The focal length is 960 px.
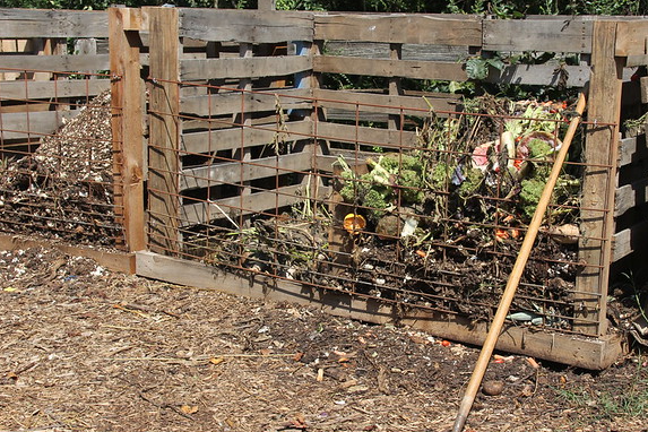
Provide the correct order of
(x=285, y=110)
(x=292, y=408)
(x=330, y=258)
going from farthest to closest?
(x=285, y=110), (x=330, y=258), (x=292, y=408)

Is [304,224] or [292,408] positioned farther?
[304,224]

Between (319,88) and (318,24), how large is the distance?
57cm

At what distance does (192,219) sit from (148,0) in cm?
660

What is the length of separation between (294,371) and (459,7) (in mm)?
7338

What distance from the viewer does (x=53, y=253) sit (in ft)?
22.4

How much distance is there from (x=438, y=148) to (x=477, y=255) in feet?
2.28

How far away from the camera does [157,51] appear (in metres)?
6.40

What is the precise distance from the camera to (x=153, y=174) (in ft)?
21.7

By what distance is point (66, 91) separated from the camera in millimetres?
8433

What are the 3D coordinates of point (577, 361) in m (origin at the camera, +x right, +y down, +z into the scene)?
(1.33, 0.76, 4.95)

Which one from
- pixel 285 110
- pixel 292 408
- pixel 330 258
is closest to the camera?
pixel 292 408

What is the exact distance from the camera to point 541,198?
4844 mm

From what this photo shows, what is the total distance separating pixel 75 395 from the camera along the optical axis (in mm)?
4766

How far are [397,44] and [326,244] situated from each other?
191cm

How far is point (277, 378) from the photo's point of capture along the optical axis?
5006 mm

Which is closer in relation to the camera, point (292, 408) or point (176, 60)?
point (292, 408)

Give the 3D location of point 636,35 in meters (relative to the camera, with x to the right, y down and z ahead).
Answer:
(1.56, -0.90, 4.76)

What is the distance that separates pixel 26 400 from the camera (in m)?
4.69

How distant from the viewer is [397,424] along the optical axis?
446cm

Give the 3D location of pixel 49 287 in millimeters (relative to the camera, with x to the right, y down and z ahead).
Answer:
(-1824, 478, 6417)

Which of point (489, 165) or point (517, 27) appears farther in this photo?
point (517, 27)

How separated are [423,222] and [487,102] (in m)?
1.00
